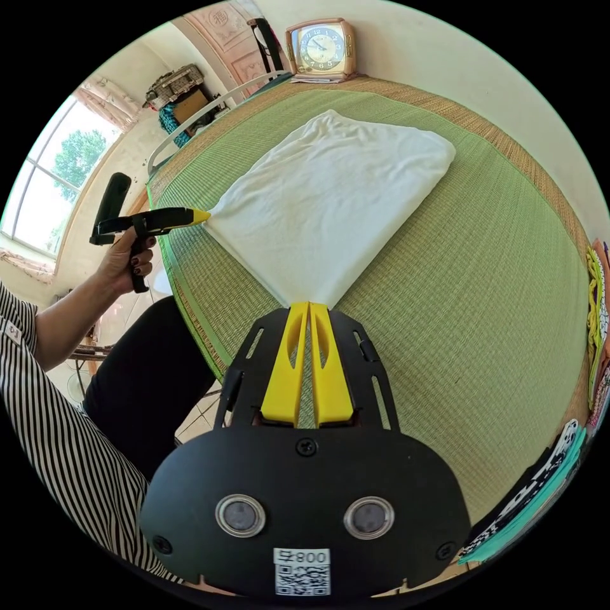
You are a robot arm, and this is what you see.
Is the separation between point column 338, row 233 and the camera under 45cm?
Yes
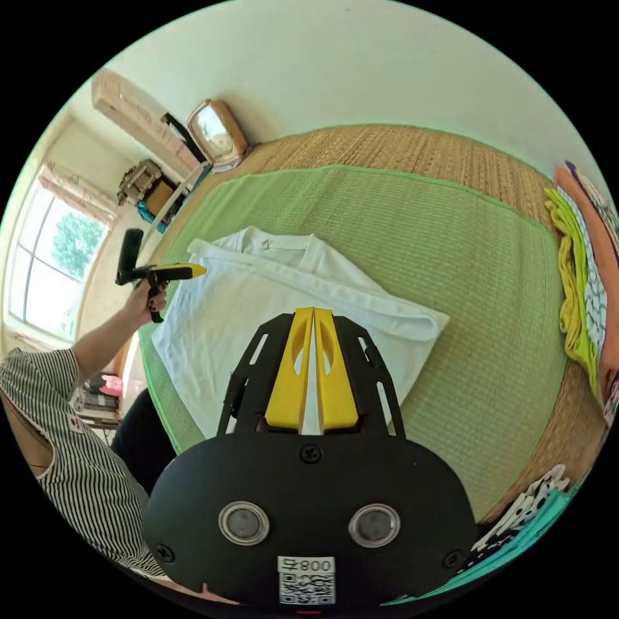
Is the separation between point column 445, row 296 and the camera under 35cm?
Yes
